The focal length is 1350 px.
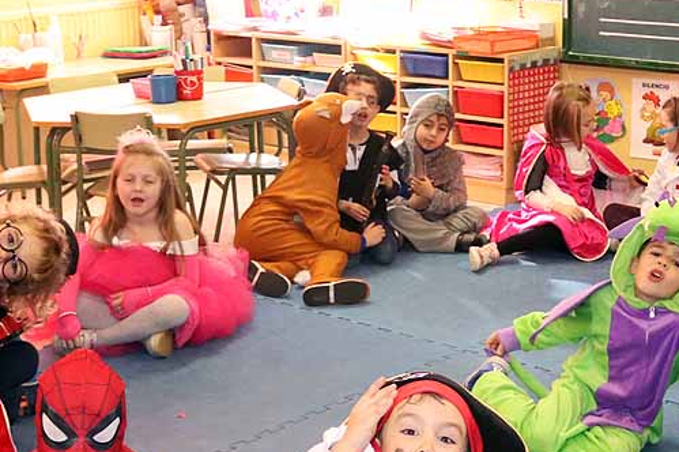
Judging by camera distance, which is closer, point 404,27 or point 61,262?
point 61,262

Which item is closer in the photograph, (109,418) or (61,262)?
(109,418)

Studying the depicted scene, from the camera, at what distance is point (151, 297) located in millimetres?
5079

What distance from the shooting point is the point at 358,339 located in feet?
17.0

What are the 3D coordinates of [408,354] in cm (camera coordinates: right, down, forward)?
(26, 47, 497)

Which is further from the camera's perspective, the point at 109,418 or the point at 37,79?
the point at 37,79

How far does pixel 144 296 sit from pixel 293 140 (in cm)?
198

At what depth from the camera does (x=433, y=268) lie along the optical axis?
6089 millimetres

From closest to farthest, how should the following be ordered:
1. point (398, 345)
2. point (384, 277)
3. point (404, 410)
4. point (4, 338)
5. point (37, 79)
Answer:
point (404, 410) < point (4, 338) < point (398, 345) < point (384, 277) < point (37, 79)

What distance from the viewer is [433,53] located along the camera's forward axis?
7.48m

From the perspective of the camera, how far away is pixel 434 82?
7.47 m

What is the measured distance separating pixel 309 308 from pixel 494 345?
1.58 metres

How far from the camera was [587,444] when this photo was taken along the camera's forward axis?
3982 millimetres

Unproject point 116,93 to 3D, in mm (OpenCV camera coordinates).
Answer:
(-1095, -648, 6790)

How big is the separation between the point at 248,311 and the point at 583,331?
5.45 feet

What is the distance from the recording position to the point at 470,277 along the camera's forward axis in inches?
234

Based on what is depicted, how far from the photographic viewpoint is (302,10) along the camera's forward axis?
28.3ft

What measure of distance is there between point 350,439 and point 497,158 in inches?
193

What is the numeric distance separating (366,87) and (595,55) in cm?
162

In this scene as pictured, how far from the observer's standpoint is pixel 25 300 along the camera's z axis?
3.92 meters

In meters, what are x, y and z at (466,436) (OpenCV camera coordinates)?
(0.24, 0.40, 2.55)

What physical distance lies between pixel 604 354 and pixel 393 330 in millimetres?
1309

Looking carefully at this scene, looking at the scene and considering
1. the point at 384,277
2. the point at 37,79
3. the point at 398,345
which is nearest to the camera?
the point at 398,345
